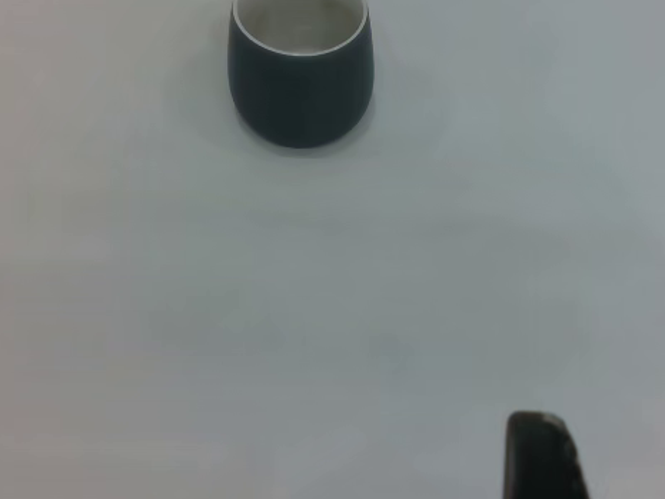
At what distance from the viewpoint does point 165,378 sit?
0.498m

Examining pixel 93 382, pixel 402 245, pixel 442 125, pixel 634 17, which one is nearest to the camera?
pixel 93 382

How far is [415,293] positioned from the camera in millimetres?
528

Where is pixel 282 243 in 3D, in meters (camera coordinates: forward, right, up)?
(0.544, -0.031, 0.004)

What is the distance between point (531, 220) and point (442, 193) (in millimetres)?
60

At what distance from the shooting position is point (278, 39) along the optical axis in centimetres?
58.9

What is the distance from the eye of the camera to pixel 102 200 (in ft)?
1.829

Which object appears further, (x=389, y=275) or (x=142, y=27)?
(x=142, y=27)

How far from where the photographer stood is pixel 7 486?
46.7 cm

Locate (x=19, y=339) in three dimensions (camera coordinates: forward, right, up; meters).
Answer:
(0.509, -0.178, -0.051)

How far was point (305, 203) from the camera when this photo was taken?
22.03 inches

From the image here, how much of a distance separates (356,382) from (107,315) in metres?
0.151

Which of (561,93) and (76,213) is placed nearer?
(76,213)

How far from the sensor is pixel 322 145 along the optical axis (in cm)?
58.2

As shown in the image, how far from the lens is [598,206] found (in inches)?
22.22

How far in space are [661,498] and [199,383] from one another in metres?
0.261

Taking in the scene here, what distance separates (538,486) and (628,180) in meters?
0.507

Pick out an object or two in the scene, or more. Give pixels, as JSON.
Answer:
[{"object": "grey cup", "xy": [301, 55]}]
